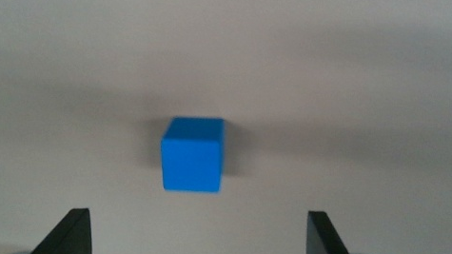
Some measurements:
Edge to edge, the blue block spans 5.1 centimeters.
